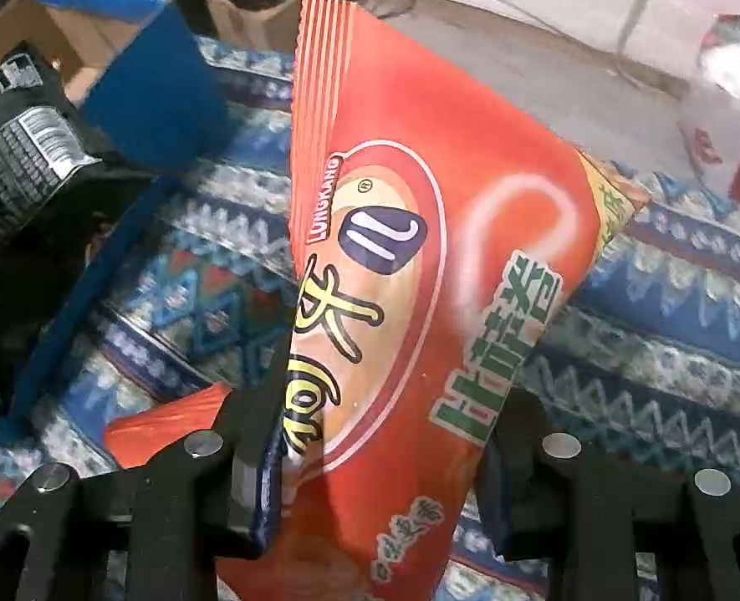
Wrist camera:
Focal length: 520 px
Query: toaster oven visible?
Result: No
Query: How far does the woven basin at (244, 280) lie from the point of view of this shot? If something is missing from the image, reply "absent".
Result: absent
Query: Point to an orange snack bag. If something is missing from the image, reply "absent".
Result: (431, 282)
Query: Work out how far the point at (253, 272) is from the camera's viewpoint.
Result: Depth: 29.4 cm.
